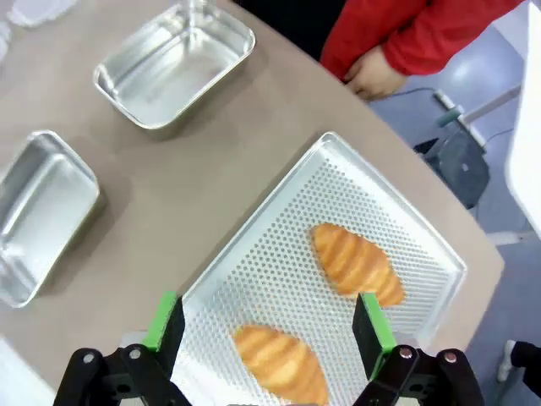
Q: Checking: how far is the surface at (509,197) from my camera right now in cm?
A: Relative to the camera, the surface at (509,197) sits at a depth of 159cm.
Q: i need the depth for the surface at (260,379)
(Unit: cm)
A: The camera sees the surface at (260,379) at a depth of 30cm.
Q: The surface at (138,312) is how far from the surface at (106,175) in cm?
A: The segment joining the surface at (106,175) and the surface at (138,312) has a length of 17cm.
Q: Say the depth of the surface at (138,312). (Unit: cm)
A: The camera is separated from the surface at (138,312) by 32cm.
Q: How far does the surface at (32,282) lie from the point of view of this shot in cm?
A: The picture puts the surface at (32,282) at a depth of 29cm.
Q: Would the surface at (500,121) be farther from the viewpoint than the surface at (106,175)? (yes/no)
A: Yes
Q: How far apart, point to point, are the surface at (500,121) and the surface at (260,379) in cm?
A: The distance of the surface at (500,121) from the surface at (260,379) is about 233cm.
